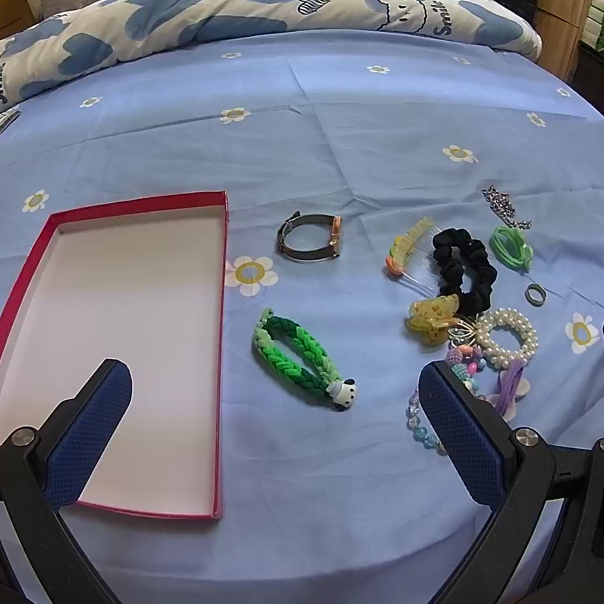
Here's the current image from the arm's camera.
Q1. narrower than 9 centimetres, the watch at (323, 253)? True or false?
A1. true

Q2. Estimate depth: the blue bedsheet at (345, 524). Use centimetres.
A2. 16.3 centimetres

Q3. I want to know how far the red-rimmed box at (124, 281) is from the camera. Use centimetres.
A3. 30.1 centimetres

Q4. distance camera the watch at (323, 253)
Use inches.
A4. 12.1 inches

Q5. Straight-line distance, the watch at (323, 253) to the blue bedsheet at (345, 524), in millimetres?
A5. 220 millimetres

